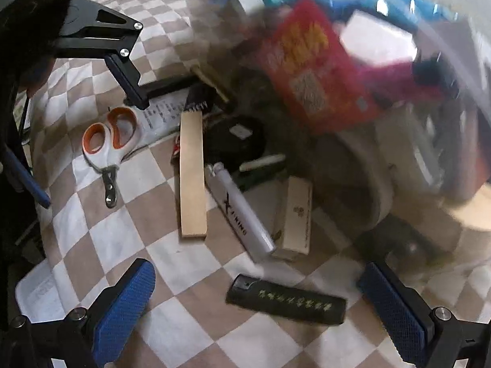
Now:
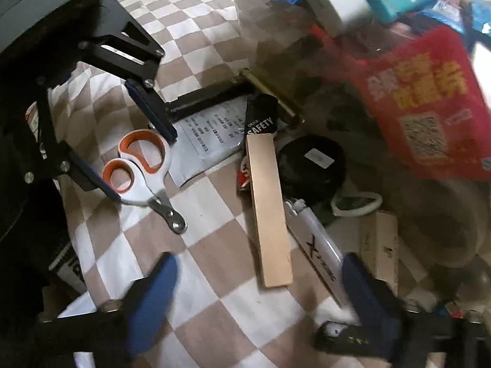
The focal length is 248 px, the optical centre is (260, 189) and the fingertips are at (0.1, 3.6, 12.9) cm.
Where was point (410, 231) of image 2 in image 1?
[330, 201]
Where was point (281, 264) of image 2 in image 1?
[197, 217]
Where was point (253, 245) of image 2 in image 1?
[177, 203]
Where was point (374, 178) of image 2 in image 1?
[291, 149]
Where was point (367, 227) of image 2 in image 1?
[282, 192]
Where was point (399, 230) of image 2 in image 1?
[314, 196]
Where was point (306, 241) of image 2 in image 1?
[222, 199]
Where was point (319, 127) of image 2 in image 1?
[248, 109]
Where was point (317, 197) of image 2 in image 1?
[237, 164]
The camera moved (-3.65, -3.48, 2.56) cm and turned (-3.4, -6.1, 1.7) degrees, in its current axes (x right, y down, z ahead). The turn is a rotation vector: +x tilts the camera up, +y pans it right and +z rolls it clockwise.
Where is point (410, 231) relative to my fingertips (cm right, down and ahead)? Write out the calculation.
Match in image 1: (330, 201)
Lens distortion: too large to triangulate
Estimated depth ≈ 13.9 cm
Right of the camera ≈ 9.8 cm
Down from the camera ≈ 2.7 cm
Offset = (right, down, depth) - fingertips = (9.8, 2.7, 13.9) - (0.1, 3.6, 12.9) = (9.7, -0.9, 1.0) cm
Would closing now pinch that exact spot? no
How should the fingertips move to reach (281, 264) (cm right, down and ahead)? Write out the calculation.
Match in image 1: (197, 217)
Lens distortion: small
Corrected for the turn = (197, 217) rotated by (3.4, 6.1, -1.7) degrees = (225, 203)
Parallax in y = 203 - 264 = -61 px
Pixels from centre = 203 - 189 = 14 px
Depth = (focal length * move down - pixels from centre * move ahead) / parallax = (248 * (-3.48) - 14 * 2.56) / (-61) = (-863.04 - 35.84) / (-61) = -898.88 / (-61) = 14.7 cm
Right of the camera ≈ 1.3 cm
Down from the camera ≈ 4.6 cm
Offset = (right, down, depth) - fingertips = (1.3, 4.6, 14.7) - (0.1, 3.6, 12.9) = (1.2, 1.0, 1.8) cm
Would closing now pinch that exact spot? maybe
